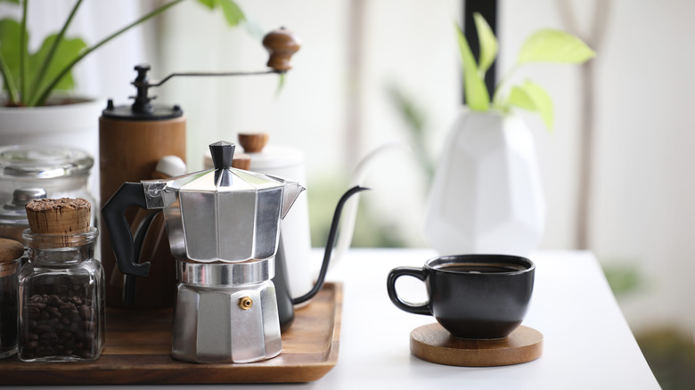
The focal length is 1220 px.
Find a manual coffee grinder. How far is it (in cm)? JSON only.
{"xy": [144, 153], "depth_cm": 102.6}
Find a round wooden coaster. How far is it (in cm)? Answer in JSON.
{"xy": [475, 349], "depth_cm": 93.1}
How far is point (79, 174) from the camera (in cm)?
103.6
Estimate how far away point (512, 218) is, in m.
1.17
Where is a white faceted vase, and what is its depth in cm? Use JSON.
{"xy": [486, 189], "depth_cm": 117.1}
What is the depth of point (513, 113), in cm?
120.4
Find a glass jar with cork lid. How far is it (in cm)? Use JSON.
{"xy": [61, 285], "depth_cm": 90.4}
